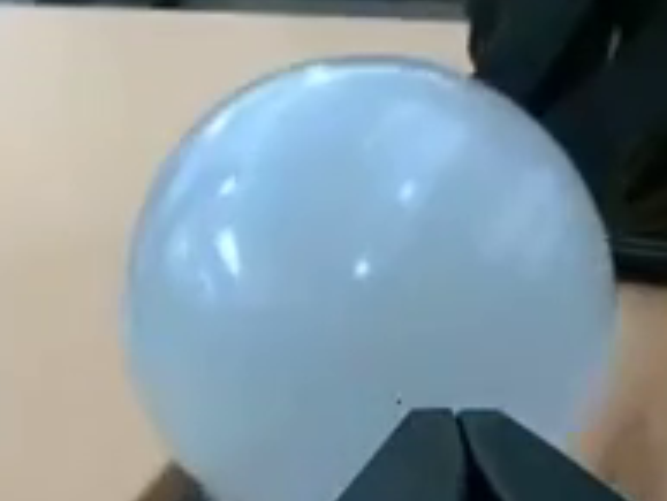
Input: Give the depth of pixel (285, 343) relative to the camera. [inches]
Output: around 5.2 in
Input: How much is the distance from pixel (551, 485) to the bulb near (371, 288)? [inches]
Output: around 1.9 in
Input: Estimate the distance from the camera to the bulb near (371, 288). [inches]
Output: around 5.2 in
